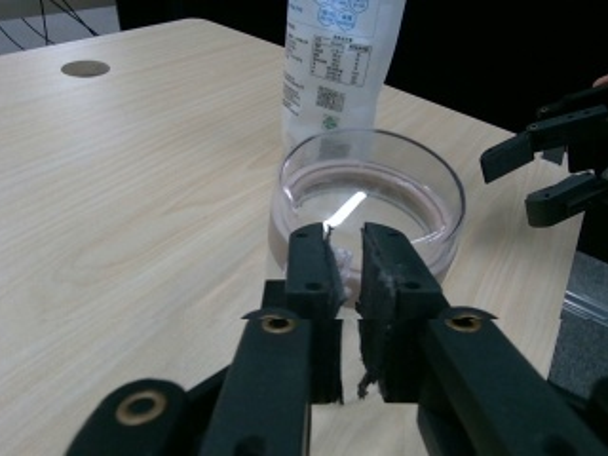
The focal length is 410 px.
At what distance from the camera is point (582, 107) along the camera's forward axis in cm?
29.3

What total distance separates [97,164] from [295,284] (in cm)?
30.1

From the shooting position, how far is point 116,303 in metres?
0.233

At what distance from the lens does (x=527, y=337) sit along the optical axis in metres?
0.251

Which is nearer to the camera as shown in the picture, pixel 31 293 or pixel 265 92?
pixel 31 293

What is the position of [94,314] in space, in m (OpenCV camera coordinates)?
(-0.115, 0.047, 0.225)

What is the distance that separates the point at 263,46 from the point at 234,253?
0.455m

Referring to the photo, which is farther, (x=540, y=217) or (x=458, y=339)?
(x=540, y=217)

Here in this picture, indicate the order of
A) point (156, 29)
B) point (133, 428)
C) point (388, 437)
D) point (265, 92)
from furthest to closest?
point (156, 29) > point (265, 92) > point (388, 437) > point (133, 428)

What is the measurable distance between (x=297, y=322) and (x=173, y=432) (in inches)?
1.03

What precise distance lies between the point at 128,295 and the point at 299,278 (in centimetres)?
18.3

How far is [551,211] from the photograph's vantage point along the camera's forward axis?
0.252 metres

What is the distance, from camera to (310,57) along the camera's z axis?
0.284 m

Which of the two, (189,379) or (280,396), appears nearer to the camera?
(280,396)

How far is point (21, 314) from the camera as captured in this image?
22.0 cm

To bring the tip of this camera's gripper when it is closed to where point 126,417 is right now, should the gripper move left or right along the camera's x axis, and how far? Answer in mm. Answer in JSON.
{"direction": "left", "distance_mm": 36}

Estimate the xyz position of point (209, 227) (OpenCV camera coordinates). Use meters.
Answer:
(-0.066, -0.001, 0.290)

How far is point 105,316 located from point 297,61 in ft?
0.678

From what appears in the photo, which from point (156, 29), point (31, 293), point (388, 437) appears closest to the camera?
point (388, 437)

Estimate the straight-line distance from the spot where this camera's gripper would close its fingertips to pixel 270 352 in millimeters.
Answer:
53

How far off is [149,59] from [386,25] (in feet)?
1.172

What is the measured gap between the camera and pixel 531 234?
0.329 metres

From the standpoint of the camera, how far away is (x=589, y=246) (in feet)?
3.335

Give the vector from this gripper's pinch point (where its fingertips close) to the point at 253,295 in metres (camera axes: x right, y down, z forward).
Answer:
(-0.043, 0.034, 0.137)

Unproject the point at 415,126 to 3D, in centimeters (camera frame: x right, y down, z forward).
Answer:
(12.3, -11.3, 45.3)

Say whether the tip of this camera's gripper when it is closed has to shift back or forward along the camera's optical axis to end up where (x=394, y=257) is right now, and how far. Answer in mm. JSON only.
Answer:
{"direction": "back", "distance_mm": 22}

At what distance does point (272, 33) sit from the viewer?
99.0cm
